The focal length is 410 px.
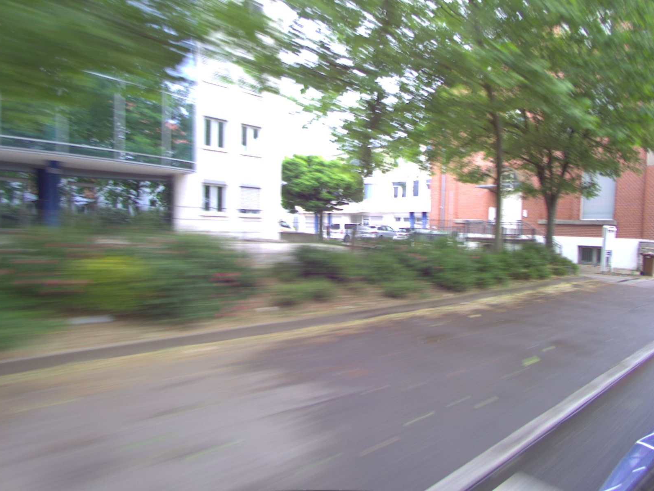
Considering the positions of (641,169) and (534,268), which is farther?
(641,169)

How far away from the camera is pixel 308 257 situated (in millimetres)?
7666

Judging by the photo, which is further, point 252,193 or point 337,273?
point 252,193

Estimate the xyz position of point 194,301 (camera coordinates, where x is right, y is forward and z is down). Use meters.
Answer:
(-1.67, 5.13, 0.68)

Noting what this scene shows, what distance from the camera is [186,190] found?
19952 mm

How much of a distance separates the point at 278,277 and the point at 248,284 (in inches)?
46.6

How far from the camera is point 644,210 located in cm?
1816

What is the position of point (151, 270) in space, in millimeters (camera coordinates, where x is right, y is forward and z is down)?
(-2142, 4932, 290)

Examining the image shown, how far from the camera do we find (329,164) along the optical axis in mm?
26031

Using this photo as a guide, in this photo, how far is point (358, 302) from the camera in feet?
23.2

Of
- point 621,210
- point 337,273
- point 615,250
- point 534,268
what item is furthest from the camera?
point 621,210

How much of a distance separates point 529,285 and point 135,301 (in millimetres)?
9644

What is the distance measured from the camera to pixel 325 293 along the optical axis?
22.9 ft

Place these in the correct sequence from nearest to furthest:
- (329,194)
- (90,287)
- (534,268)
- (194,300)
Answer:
(90,287)
(194,300)
(534,268)
(329,194)

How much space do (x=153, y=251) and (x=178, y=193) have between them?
15319 mm

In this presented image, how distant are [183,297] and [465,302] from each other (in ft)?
19.2

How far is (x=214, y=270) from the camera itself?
6161 millimetres

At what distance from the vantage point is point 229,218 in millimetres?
21545

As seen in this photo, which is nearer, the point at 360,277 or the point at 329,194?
the point at 360,277

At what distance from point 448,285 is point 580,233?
14.8 meters

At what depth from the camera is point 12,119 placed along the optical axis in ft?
23.9

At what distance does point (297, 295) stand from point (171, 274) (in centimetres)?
198

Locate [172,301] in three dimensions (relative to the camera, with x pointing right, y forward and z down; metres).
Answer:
(-1.89, 4.94, 0.65)
